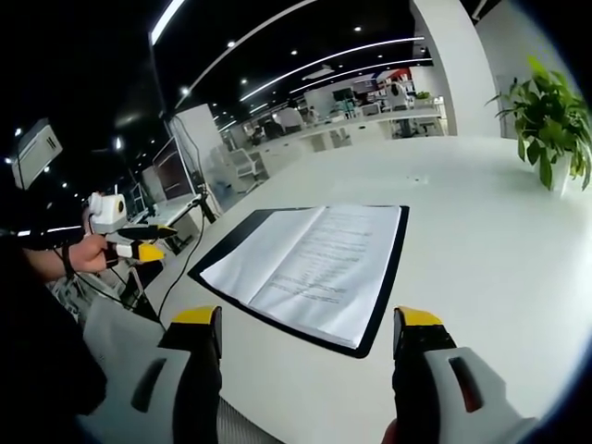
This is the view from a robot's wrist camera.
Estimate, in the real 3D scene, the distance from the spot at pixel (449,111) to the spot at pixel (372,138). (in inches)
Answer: 51.3 inches
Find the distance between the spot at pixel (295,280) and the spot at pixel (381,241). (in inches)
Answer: 6.2 inches
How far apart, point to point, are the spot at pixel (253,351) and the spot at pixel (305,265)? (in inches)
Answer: 6.5 inches
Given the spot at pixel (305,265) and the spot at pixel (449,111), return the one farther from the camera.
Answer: the spot at pixel (449,111)
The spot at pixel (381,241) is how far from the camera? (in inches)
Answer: 12.3 inches
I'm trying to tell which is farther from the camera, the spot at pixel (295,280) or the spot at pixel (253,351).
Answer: the spot at pixel (295,280)
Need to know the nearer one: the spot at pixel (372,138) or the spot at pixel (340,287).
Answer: the spot at pixel (340,287)
